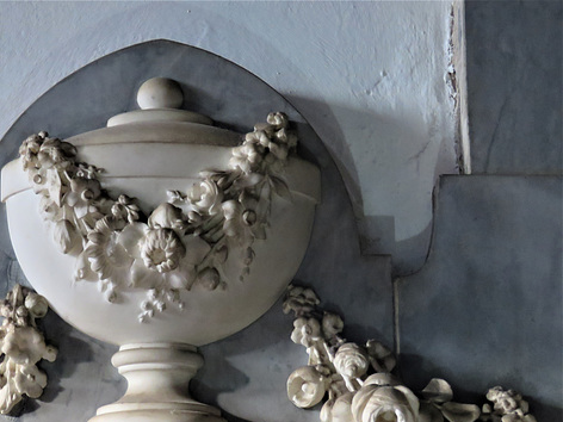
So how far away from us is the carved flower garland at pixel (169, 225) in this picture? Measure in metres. 2.07 m
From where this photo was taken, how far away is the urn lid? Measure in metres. 2.17 m
